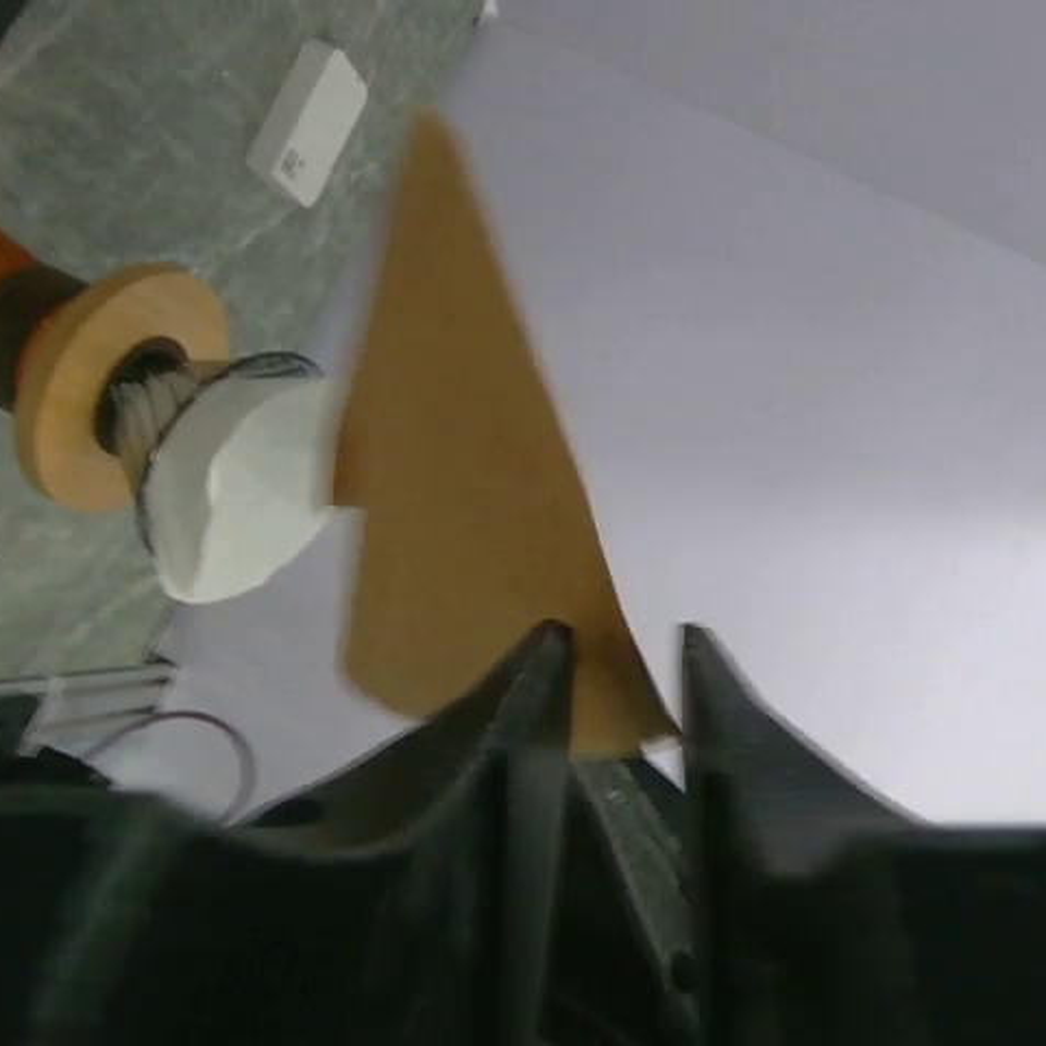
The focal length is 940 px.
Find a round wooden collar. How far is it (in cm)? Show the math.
Location: (147, 303)
Endpoints: (37, 486), (183, 271)
Size in pixels = sqrt((183 - 37)^2 + (486 - 271)^2) = 260 px
True size ≈ 11.2 cm
Distance = focal length * true size / size in pixels = 940 * 11.2 / 260 = 40.5 cm
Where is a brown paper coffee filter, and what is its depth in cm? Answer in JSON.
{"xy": [482, 561], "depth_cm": 17.9}
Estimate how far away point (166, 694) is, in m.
0.894
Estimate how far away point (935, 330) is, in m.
0.908
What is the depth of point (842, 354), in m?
0.908
